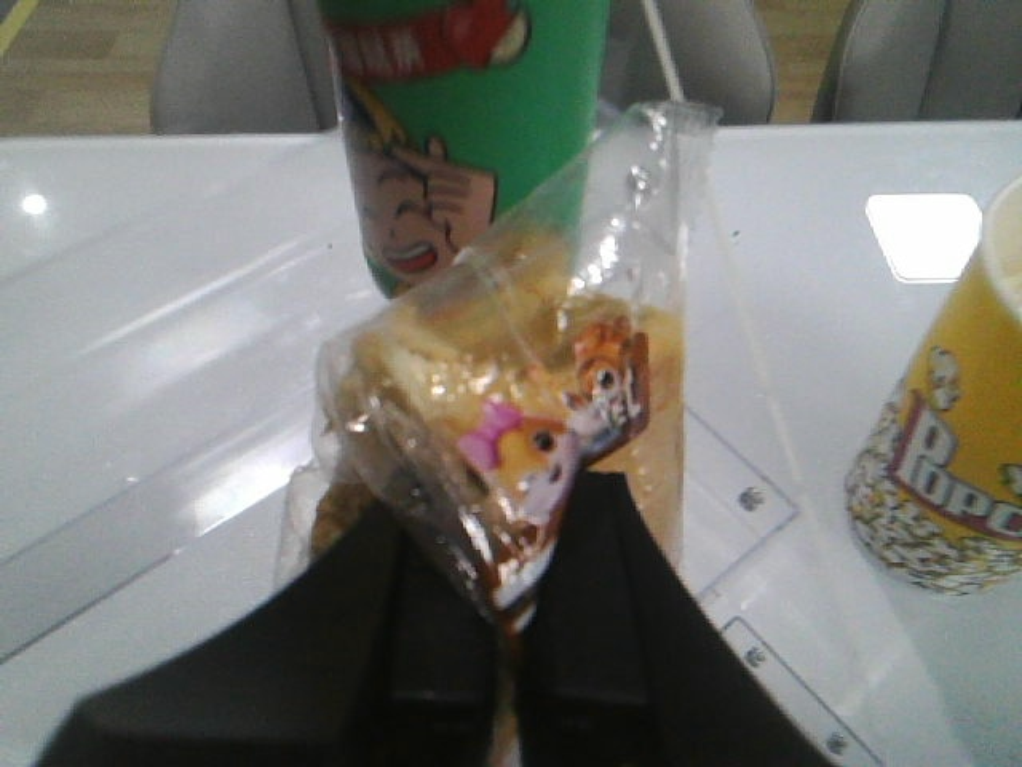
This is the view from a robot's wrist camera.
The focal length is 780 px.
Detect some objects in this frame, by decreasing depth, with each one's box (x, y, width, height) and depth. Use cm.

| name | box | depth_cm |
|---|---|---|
| gray chair | [152, 0, 624, 134] | 60.7 |
| yellow popcorn cup | [846, 179, 176, 415] | 32.9 |
| green chip can | [319, 0, 289, 296] | 16.1 |

